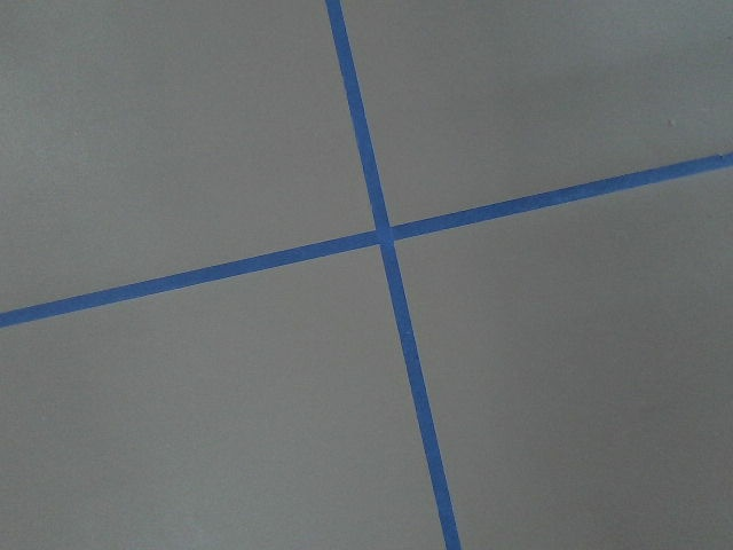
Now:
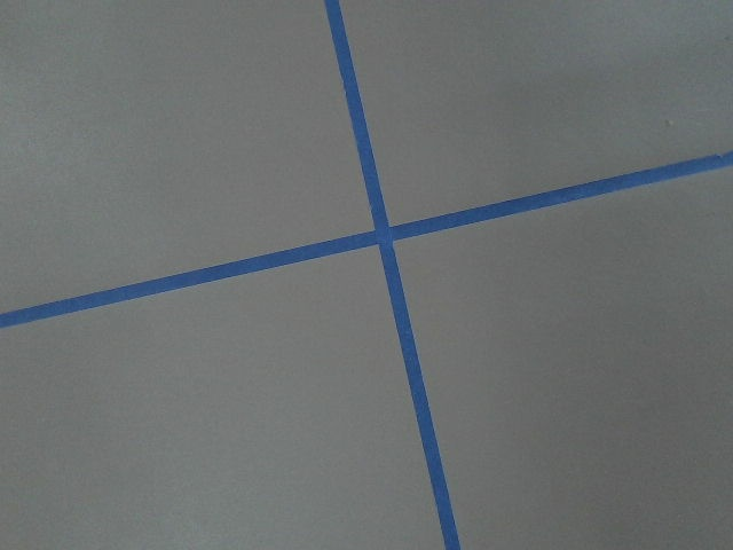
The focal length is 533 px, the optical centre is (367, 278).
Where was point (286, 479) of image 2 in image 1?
[287, 479]
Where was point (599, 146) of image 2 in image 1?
[600, 145]
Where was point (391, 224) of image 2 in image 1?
[391, 223]
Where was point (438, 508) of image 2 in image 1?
[438, 508]
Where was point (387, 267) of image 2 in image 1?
[388, 267]
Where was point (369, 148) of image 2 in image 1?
[370, 147]
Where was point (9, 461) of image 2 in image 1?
[9, 461]
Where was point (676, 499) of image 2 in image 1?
[677, 499]
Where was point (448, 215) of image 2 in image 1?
[449, 215]
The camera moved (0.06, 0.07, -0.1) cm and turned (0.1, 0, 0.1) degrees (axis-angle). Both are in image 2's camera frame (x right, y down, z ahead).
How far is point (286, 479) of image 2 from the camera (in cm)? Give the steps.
Match in image 1: (287, 479)
Lens distortion: small
Without the rotation = (287, 479) rotated by (-0.1, 0, -0.1) degrees = (287, 480)
Parallax in x = 287 - 286 = 1 px, too small to triangulate
Depth by eye ≈ 36.9 cm
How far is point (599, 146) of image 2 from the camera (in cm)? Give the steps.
Match in image 1: (600, 145)
Lens distortion: small
Without the rotation = (600, 145) rotated by (-0.1, 0, -0.1) degrees = (600, 146)
Parallax in x = 600 - 599 = 1 px, too small to triangulate
Depth by eye ≈ 36.7 cm
